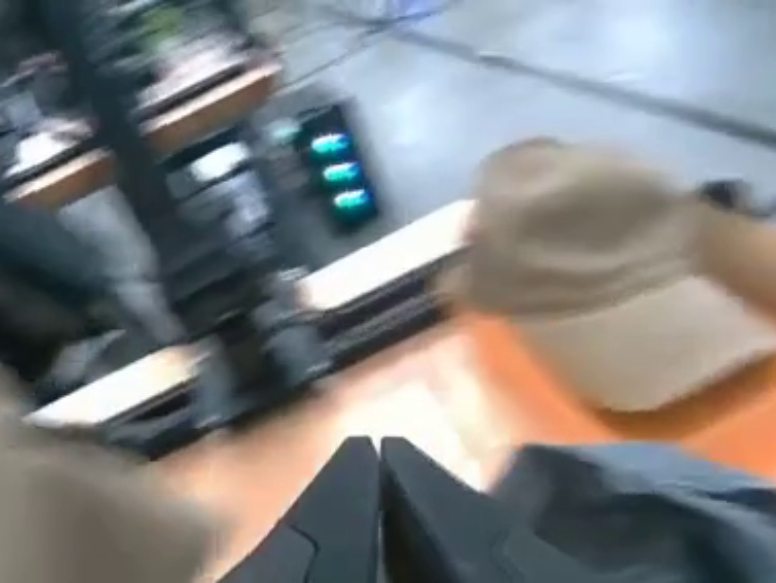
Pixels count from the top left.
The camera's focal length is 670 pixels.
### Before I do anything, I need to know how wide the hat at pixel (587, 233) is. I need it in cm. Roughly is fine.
I'd put it at 21 centimeters.

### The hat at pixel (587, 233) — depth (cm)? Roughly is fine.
Roughly 45 centimeters from the viewpoint.

